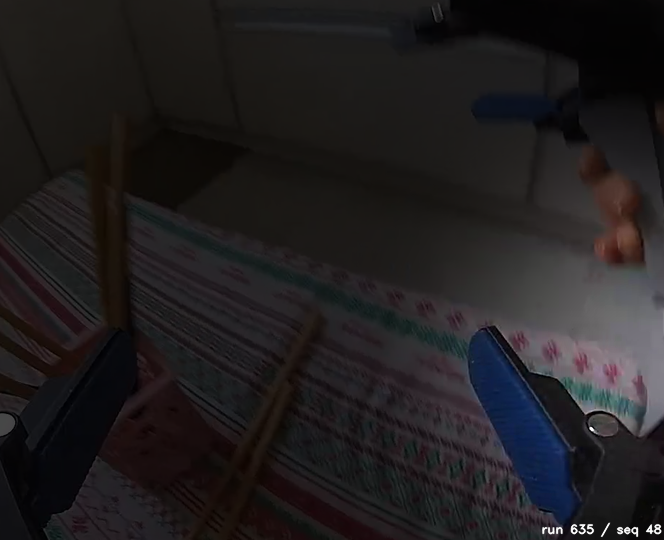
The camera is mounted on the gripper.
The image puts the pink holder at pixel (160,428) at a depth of twenty-six centimetres.
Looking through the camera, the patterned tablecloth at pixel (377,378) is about thirty-five centimetres away.
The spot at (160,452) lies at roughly twenty-seven centimetres from the camera.
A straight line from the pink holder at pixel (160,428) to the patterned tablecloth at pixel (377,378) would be seventeen centimetres long.
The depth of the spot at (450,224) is ninety-five centimetres.
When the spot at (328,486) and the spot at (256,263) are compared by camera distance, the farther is the spot at (256,263).
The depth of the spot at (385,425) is thirty-two centimetres.
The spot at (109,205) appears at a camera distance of twenty-six centimetres.
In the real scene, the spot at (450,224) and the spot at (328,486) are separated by seventy-five centimetres, point to point.
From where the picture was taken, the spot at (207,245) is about forty-eight centimetres away.
